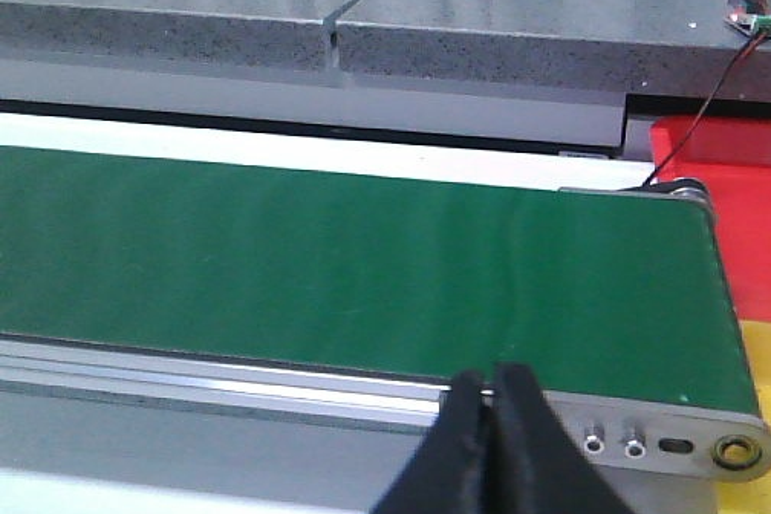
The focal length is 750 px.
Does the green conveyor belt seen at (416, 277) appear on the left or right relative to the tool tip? My answer: left.
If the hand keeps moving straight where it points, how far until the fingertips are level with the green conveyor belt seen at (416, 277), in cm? It's 19.2 centimeters.
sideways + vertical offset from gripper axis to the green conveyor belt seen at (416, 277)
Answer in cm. Go 3.3 centimeters left and 6.4 centimeters down.
